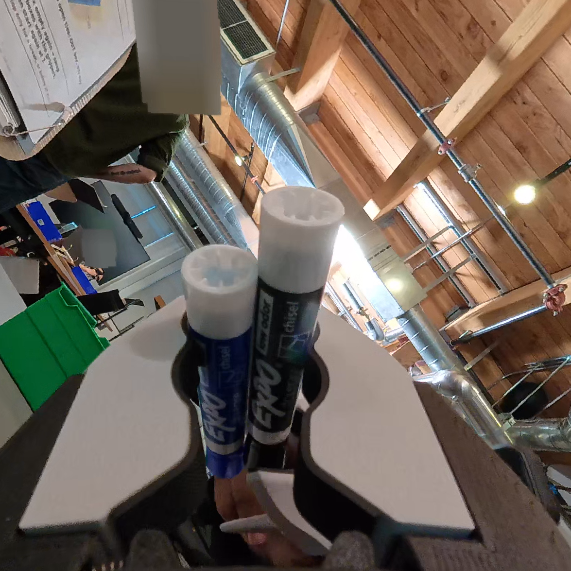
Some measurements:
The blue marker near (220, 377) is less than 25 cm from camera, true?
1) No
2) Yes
2
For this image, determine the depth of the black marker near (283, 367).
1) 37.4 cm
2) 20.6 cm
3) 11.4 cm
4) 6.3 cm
3
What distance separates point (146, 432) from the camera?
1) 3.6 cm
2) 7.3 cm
2
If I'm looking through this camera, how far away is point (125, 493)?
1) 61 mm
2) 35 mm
1
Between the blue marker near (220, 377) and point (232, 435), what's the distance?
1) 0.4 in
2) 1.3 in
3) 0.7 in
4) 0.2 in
2
